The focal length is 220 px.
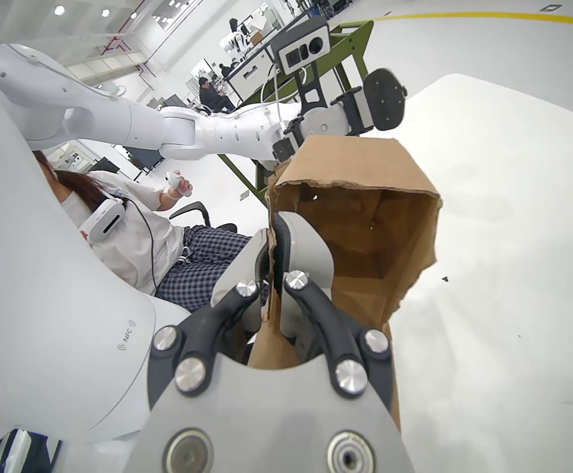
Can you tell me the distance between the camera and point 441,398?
0.226 m

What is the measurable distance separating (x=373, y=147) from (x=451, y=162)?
382 millimetres

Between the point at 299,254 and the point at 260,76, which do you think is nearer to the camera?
the point at 299,254

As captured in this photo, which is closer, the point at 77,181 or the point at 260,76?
the point at 77,181

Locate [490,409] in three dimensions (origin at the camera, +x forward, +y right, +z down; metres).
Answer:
(0.194, 0.228, 0.191)

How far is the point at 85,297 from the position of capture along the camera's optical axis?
0.786ft

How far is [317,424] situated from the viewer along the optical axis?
0.049 m

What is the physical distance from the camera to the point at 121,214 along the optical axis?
2.315 ft

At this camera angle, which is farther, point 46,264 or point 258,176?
point 258,176

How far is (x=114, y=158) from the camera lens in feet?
14.273

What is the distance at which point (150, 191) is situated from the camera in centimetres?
88.8

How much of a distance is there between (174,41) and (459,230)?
7073 mm

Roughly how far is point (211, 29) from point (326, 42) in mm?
6522

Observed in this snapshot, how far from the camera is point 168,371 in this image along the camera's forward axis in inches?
2.37

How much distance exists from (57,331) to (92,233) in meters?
0.542

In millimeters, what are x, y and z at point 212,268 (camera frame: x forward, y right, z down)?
(794, -242, 147)

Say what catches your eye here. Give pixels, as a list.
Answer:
- carton (358, 214)

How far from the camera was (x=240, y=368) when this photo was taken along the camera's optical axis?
0.061 metres
